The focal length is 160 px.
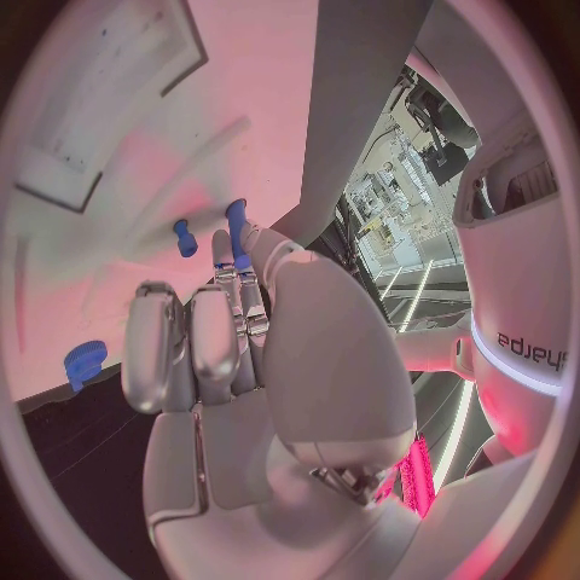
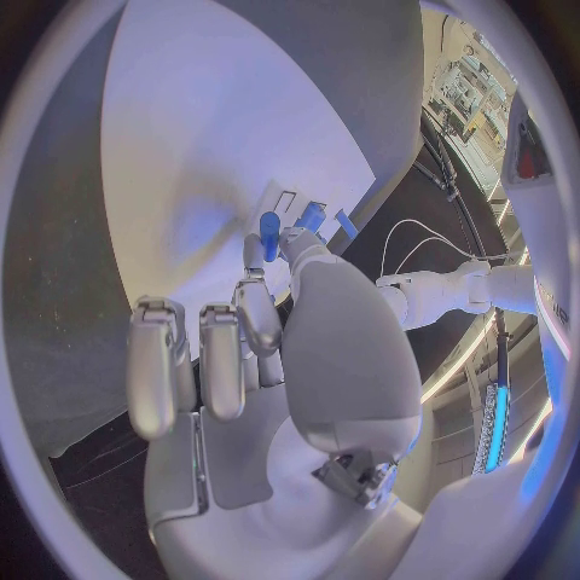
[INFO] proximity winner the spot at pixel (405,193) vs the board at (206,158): The board at (206,158).
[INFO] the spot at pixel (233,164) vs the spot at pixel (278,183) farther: The spot at pixel (278,183).
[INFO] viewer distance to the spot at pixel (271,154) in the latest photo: 10 centimeters.
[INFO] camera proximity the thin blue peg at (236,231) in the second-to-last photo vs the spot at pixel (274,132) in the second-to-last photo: The spot at pixel (274,132) in the second-to-last photo.
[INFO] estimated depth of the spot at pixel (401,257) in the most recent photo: 60 centimeters.
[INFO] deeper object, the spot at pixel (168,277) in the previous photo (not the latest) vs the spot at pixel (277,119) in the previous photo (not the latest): The spot at pixel (168,277) in the previous photo (not the latest).
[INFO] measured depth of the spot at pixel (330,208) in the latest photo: 23 centimeters.
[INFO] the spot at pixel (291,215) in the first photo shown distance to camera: 26 centimeters.
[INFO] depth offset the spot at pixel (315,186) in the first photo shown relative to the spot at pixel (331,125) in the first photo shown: 10 centimeters.
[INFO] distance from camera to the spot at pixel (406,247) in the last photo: 58 centimeters.
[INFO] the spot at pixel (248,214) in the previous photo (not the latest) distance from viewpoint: 16 centimeters.
